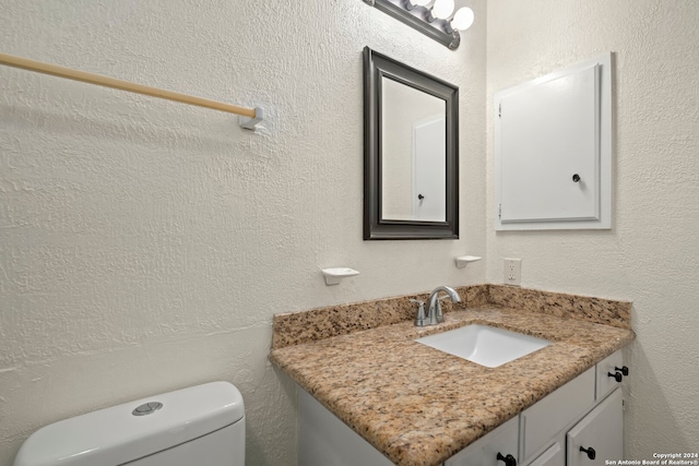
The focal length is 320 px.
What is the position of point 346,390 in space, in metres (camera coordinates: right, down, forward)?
(-0.01, 0.33, 0.67)

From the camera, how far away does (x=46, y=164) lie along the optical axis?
2.11ft

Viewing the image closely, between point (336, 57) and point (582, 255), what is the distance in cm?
116

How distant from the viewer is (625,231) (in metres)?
1.12

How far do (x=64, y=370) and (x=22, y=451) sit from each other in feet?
0.47

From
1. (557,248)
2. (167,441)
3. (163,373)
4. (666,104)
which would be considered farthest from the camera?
(557,248)

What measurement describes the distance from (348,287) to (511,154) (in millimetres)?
962

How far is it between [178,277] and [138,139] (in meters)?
0.33

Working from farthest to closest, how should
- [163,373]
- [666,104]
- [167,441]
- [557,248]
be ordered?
[557,248]
[666,104]
[163,373]
[167,441]

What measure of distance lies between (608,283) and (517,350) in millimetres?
427

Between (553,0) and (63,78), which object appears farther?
(553,0)

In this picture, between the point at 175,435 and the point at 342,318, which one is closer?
the point at 175,435

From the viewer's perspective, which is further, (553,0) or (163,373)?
(553,0)

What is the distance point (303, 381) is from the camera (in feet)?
2.42

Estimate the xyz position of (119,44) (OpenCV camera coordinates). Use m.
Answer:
(-0.51, -0.42, 0.71)

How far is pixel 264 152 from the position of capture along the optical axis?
2.97 feet

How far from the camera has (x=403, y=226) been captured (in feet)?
3.91

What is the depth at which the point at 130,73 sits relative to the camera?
0.73 meters

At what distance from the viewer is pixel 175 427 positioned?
0.63 metres

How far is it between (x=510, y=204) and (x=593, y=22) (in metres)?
0.73

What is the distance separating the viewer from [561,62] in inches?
50.5

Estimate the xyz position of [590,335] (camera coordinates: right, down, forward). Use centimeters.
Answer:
(78, 33, 103)

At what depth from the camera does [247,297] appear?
0.87 metres
